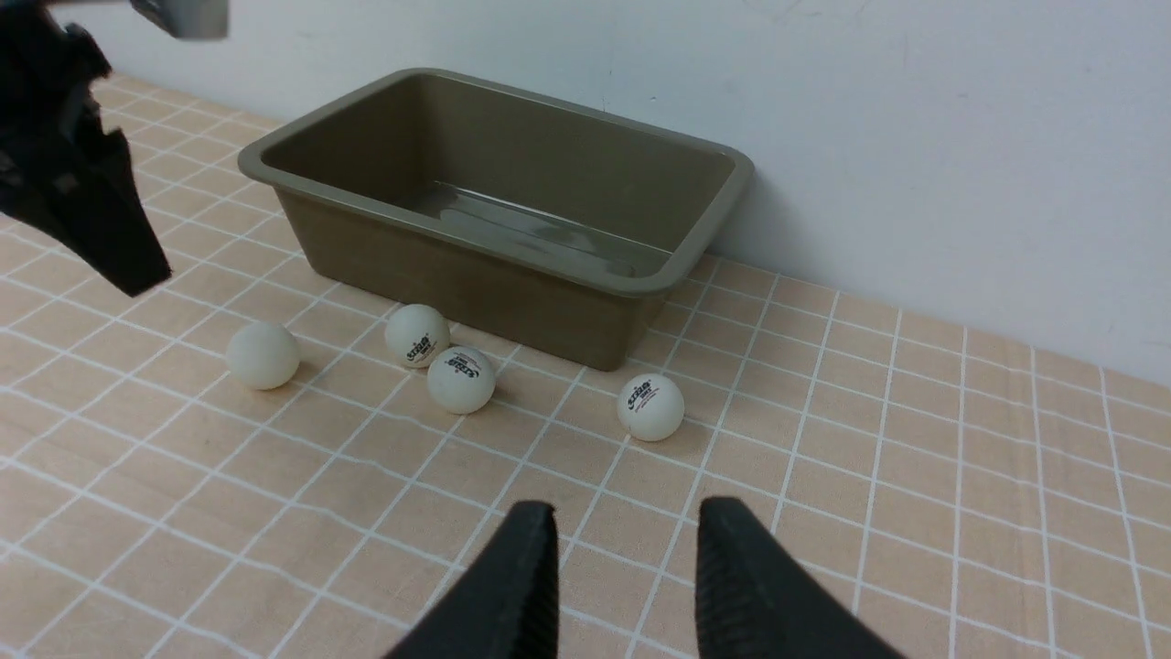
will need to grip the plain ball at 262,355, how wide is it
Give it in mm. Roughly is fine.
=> 39 mm
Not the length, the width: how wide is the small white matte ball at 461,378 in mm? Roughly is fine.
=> 39 mm
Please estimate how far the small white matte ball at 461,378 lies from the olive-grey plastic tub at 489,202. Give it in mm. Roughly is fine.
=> 271 mm
